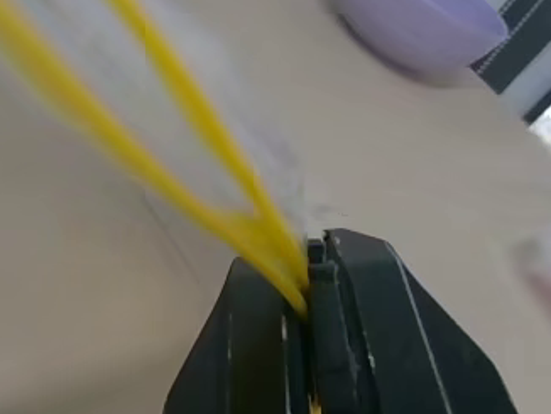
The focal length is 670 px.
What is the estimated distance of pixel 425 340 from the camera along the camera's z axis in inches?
2.69

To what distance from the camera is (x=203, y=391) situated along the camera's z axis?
2.65 inches

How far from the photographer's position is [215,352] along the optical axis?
0.07m

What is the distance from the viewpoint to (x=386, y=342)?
68 millimetres

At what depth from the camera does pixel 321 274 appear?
0.260 ft

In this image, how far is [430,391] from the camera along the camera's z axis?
0.209 ft

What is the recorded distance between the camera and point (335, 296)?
7.5cm

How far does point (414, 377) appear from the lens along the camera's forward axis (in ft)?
0.21

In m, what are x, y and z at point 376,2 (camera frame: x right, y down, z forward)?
(0.063, -0.129, 0.422)

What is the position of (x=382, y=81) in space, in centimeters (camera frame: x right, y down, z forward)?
(6.9, -8.1, 43.2)

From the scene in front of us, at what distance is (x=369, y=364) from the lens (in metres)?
0.07
